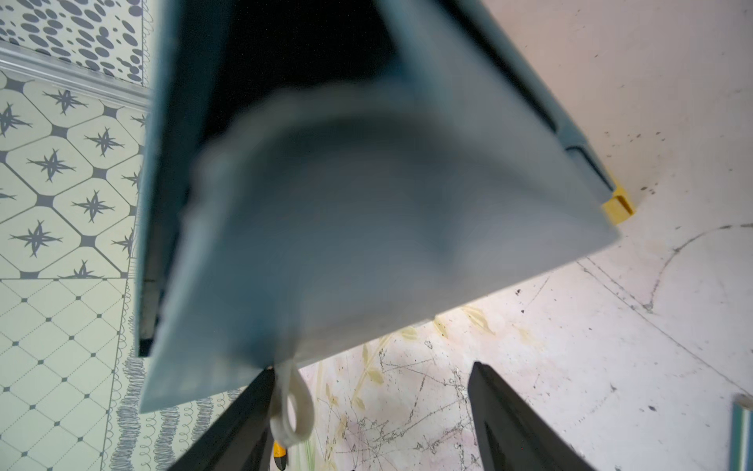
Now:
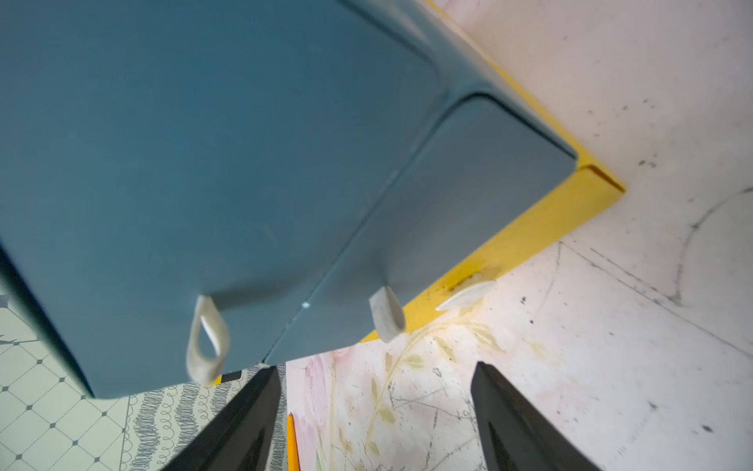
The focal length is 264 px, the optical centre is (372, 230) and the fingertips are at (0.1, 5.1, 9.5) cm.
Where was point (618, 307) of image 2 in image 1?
[599, 308]
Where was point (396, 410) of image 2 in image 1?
[385, 373]
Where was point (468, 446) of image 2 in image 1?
[450, 408]
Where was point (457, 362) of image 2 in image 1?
[448, 338]
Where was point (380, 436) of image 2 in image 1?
[367, 393]
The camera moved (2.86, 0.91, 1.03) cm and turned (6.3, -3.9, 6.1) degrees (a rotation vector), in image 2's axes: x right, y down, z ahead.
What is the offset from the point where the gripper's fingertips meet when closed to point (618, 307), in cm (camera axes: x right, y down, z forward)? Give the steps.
Match in image 1: (599, 308)
Lens distortion: small
With the camera's turn undone = (599, 308) rotated by (-6.3, 3.9, -6.1) degrees = (651, 319)
Parallax in x = 651 - 618 = 33 px
Pixels from centre = 651 - 372 = 279 px
Depth = (focal length · move right - pixels from centre · move ahead) / parallax = (264 · 2.86 - 279 · 1.03) / 33 = (755.04 - 287.37) / 33 = 467.67 / 33 = 14.2 cm
Right of the camera ≈ 13.3 cm
Down from the camera ≈ 3.9 cm
From the fingertips = (right, down, depth) - fingertips = (13.3, 3.9, 14.2) - (0.1, 5.1, 9.5) = (13.2, -1.2, 4.7) cm
Is that point where the fingertips would close? no
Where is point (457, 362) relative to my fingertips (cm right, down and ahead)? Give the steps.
Match in image 1: (448, 338)
Lens distortion: small
With the camera's turn undone = (448, 338) rotated by (-6.3, 3.9, -6.1) degrees = (486, 366)
Parallax in x = 486 - 457 = 29 px
Pixels from centre = 486 - 372 = 114 px
Depth = (focal length · move right - pixels from centre · move ahead) / parallax = (264 · 2.86 - 114 · 1.03) / 29 = (755.04 - 117.42) / 29 = 637.62 / 29 = 22.0 cm
Right of the camera ≈ 7.0 cm
Down from the camera ≈ 10.3 cm
From the fingertips = (right, down, depth) - fingertips = (7.0, 10.3, 22.0) - (0.1, 5.1, 9.5) = (6.9, 5.2, 12.5) cm
Is that point where the fingertips would close? no
